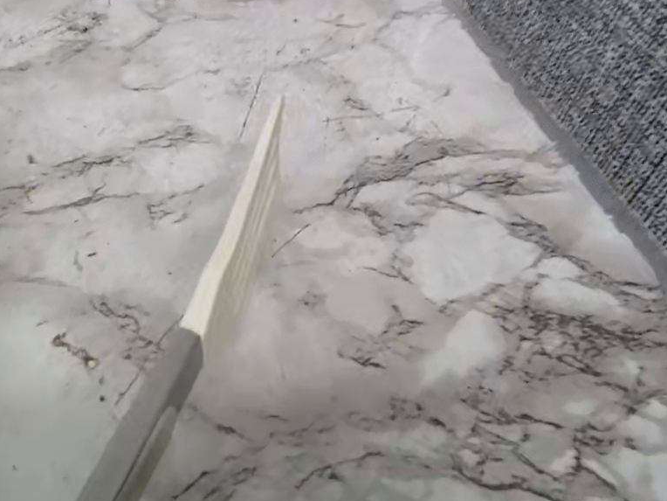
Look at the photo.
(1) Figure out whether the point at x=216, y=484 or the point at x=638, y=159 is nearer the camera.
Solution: the point at x=216, y=484
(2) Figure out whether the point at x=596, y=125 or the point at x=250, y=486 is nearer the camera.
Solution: the point at x=250, y=486
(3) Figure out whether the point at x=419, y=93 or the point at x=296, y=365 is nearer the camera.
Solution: the point at x=296, y=365
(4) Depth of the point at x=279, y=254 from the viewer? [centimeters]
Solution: 23.3cm
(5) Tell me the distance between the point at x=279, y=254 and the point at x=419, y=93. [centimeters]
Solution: 13.2cm
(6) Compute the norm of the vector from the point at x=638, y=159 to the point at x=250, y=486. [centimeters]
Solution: 28.7cm
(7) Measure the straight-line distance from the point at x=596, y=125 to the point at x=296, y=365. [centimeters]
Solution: 26.7cm
